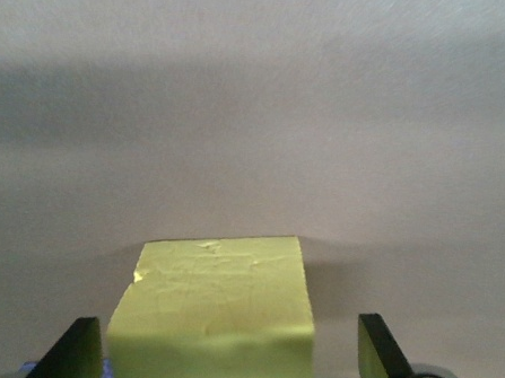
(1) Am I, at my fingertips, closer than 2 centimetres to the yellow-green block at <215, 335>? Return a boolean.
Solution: false
